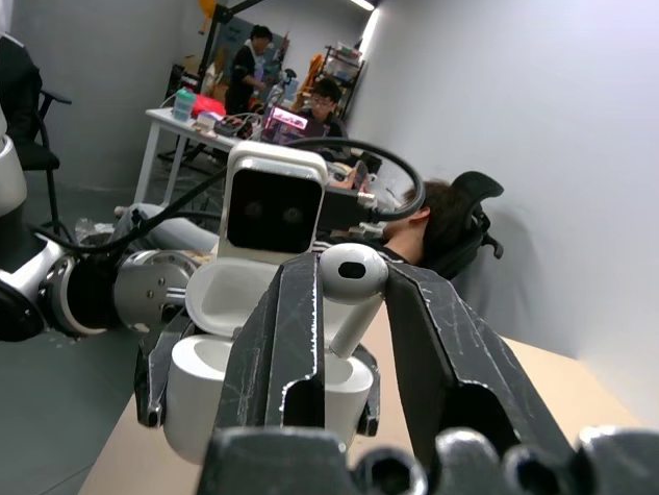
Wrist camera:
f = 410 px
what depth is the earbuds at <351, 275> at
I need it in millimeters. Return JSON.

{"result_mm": 100}

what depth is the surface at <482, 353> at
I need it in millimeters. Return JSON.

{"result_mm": 64}

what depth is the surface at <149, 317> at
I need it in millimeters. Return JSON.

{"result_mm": 266}

